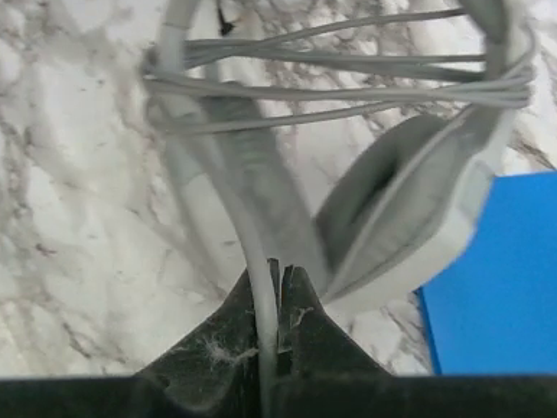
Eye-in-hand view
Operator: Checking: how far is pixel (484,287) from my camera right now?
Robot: 0.434 meters
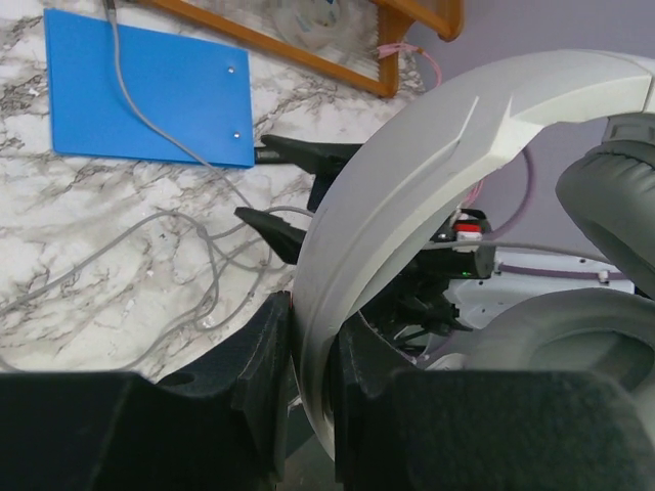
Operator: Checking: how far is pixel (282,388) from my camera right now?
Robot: 0.101 meters
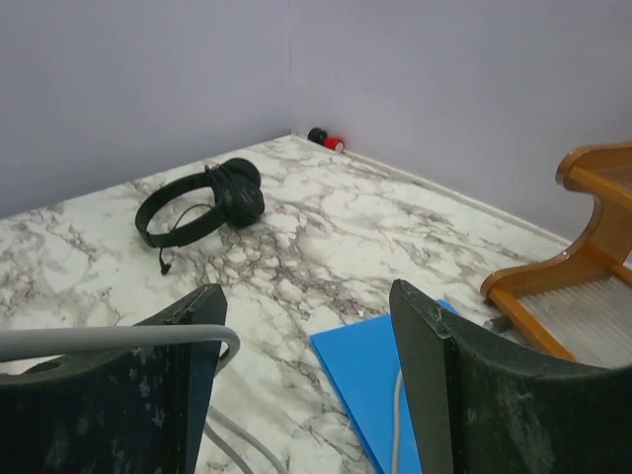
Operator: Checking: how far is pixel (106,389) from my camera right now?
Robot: 0.068 meters
